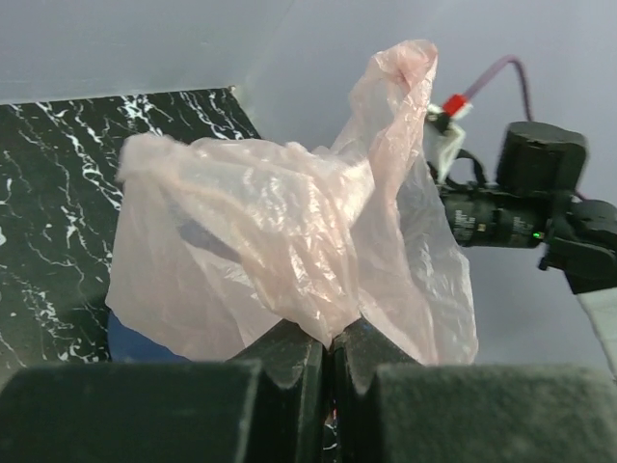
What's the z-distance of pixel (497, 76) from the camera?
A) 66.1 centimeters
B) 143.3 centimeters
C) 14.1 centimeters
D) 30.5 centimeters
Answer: A)
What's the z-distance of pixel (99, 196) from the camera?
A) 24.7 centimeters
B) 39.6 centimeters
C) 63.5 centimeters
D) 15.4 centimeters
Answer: C)
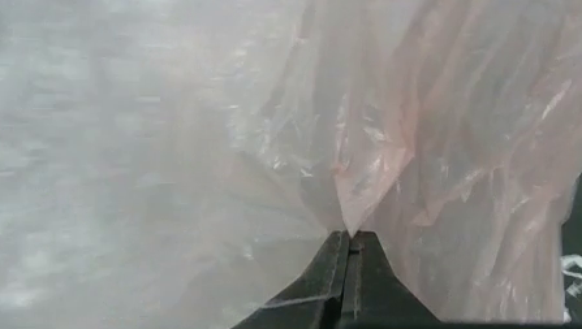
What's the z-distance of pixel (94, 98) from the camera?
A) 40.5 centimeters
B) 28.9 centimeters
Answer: B)
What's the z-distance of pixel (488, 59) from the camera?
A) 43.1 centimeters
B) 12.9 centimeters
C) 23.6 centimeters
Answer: C)
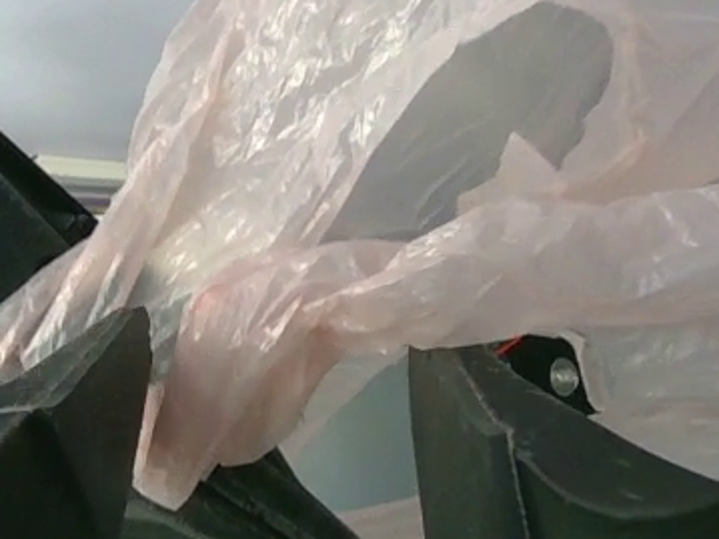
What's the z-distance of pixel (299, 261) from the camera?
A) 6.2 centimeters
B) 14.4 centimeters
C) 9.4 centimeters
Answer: B)
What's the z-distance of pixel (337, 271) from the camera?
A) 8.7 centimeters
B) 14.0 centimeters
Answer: B)
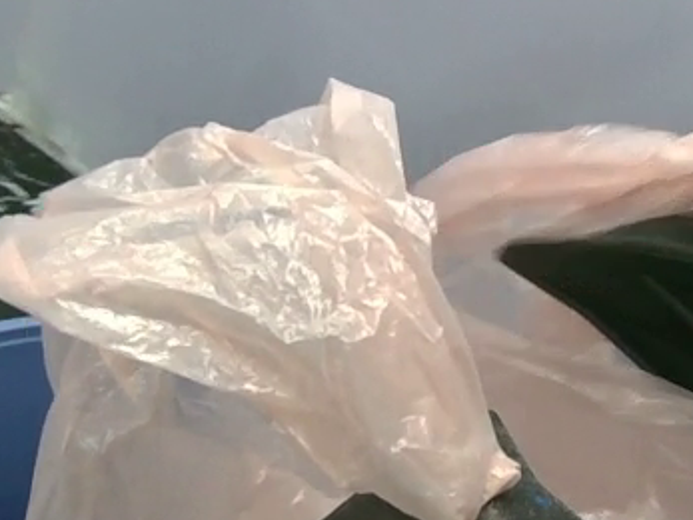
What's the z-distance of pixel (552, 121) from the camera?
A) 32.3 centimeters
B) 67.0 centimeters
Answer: B)
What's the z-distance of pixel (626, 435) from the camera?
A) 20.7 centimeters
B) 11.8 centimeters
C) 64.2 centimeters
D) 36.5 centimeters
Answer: A)
